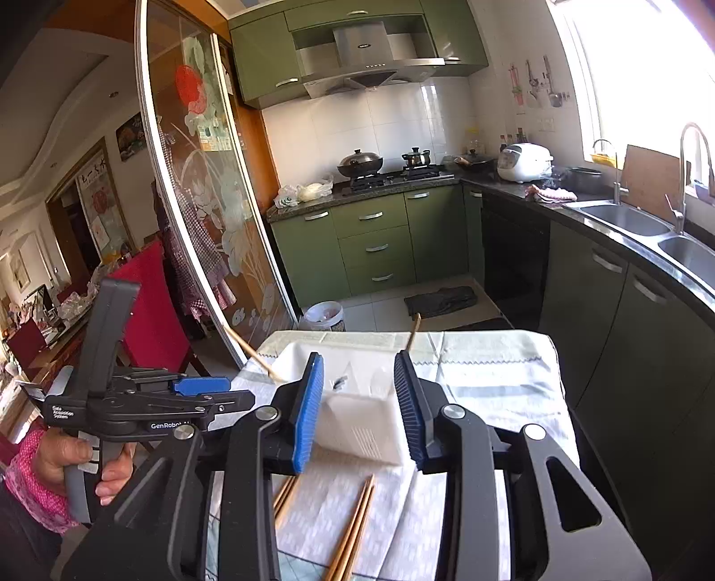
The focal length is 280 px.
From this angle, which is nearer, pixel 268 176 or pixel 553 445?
pixel 553 445

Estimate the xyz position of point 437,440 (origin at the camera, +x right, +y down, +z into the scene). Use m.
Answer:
(0.025, 0.044, 0.072)

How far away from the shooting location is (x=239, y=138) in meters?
1.374

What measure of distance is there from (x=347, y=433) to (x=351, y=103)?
7.280ft

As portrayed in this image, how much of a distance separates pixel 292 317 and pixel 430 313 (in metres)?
0.943

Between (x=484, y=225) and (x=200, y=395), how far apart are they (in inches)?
61.56

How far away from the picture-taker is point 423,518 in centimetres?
22.8

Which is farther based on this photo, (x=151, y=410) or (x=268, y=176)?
(x=268, y=176)

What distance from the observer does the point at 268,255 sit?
1679 millimetres

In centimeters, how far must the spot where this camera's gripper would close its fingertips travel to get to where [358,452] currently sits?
24.5

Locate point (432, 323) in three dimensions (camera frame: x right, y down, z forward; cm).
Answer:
(48.0, 17.5, 166.8)

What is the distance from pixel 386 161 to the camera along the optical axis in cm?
199.2

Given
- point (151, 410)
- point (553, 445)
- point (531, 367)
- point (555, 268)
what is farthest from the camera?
point (555, 268)

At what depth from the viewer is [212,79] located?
40.40 inches

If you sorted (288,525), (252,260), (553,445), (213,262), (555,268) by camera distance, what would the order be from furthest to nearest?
1. (252,260)
2. (213,262)
3. (555,268)
4. (288,525)
5. (553,445)

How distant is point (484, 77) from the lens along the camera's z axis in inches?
56.51

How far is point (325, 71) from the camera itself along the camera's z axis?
4.146 feet

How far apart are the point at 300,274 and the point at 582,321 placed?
5.470ft

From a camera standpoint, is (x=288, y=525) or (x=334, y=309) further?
(x=334, y=309)

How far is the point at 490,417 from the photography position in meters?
0.324

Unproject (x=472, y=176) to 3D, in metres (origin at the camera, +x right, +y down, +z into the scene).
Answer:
(0.736, -0.747, 1.506)

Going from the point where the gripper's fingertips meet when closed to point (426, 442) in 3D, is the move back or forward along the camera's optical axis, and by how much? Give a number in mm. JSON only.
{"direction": "back", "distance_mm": 58}

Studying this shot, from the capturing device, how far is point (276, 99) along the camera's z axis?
160.9 cm

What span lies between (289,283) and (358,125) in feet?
4.416

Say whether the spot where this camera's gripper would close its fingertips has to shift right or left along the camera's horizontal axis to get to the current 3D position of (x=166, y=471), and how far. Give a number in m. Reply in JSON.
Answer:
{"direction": "left", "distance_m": 0.055}

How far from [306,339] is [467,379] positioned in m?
0.345

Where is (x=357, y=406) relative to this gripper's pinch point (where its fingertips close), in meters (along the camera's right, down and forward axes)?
(0.001, 0.065, 0.108)
